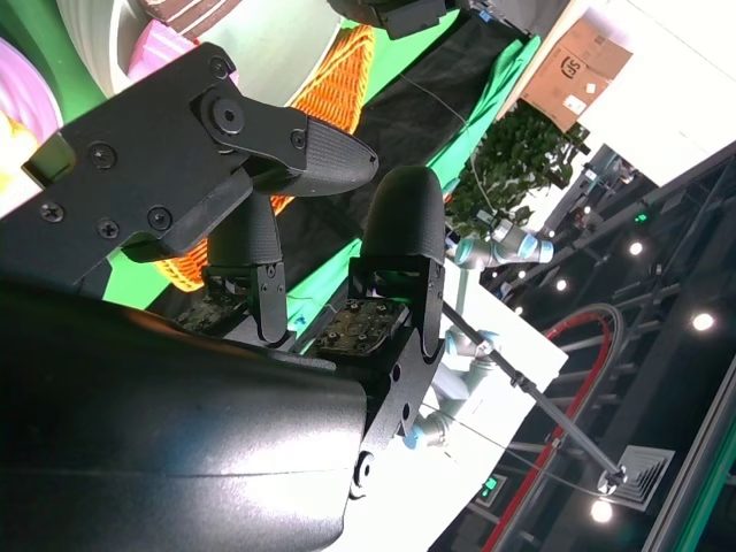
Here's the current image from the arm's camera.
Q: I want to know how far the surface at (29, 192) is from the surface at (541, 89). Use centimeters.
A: Roughly 252.7 cm.
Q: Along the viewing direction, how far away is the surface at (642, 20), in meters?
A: It's 2.058 m away.
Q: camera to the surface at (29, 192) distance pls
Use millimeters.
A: Its depth is about 305 mm.
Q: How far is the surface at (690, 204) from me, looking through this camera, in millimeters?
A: I'd say 4982 mm.
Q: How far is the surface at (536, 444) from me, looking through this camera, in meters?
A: Depth: 4.379 m.
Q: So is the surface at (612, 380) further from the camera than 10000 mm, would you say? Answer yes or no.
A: no
